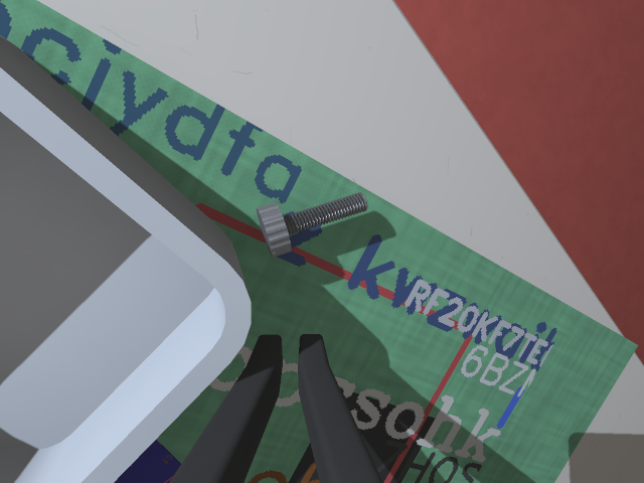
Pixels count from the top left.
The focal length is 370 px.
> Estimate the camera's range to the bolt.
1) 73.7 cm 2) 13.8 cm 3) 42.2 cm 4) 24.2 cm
2) 13.8 cm
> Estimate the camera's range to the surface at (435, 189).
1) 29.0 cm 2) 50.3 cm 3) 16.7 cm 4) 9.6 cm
3) 16.7 cm
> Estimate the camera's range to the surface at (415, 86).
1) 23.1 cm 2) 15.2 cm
2) 15.2 cm
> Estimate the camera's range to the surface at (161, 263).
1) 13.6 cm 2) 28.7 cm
1) 13.6 cm
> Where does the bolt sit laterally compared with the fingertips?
right 0.5 cm
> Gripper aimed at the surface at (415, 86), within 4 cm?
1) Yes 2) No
2) No
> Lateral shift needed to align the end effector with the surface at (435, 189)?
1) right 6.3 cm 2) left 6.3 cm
1) right 6.3 cm
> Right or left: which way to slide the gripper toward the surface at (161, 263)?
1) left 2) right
1) left
